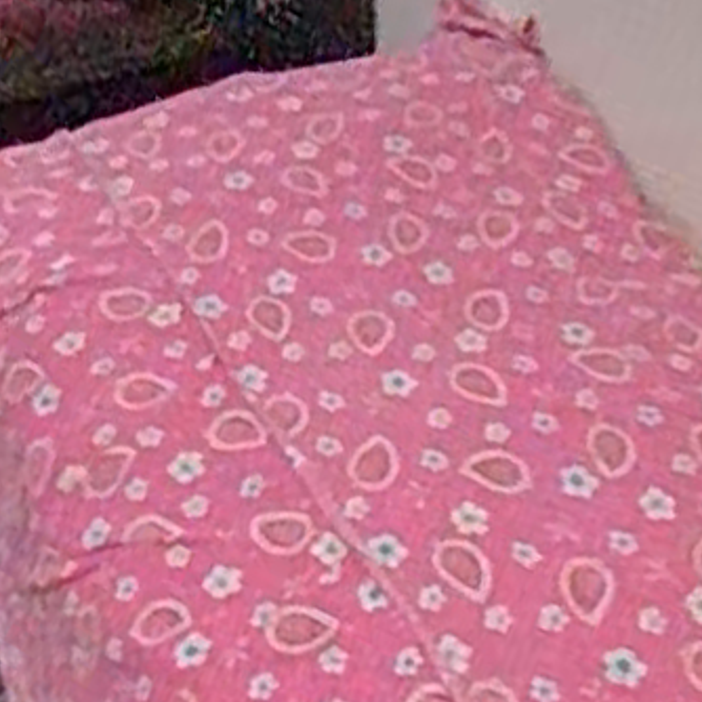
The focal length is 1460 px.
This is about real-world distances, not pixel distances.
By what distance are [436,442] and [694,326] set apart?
0.595 ft

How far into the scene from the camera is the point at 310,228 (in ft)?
2.817

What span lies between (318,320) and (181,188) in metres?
0.158

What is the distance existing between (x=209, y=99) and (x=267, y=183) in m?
0.126

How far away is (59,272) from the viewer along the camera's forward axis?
0.865 m

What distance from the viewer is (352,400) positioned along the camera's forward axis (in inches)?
29.99

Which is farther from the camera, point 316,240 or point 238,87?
point 238,87

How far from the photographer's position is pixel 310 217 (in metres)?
0.867

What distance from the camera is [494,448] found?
0.731m

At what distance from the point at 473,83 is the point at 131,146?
0.235 m

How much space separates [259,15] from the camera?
1496 mm

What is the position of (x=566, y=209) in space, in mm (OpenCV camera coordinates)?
(130, -86, 903)

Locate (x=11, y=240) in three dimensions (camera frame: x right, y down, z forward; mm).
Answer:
(-209, -68, 890)

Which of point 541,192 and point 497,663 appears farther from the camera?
point 541,192

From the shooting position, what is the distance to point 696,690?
65.4cm

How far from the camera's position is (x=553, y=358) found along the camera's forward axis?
2.592 feet

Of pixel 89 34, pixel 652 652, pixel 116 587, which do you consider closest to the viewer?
pixel 652 652

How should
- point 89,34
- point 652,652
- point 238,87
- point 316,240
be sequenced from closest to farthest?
point 652,652, point 316,240, point 238,87, point 89,34

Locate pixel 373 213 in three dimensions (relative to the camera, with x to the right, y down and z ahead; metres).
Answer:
(0.013, -0.082, 0.884)

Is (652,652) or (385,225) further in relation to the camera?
(385,225)

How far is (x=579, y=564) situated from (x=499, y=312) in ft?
0.583

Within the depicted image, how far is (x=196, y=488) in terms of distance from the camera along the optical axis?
0.736m

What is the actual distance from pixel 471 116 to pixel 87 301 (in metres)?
0.293
